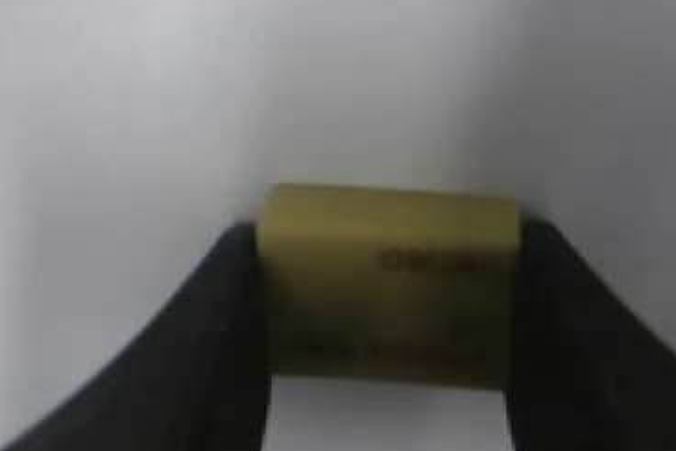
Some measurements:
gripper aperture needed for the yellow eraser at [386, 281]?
I'd say 28 millimeters.
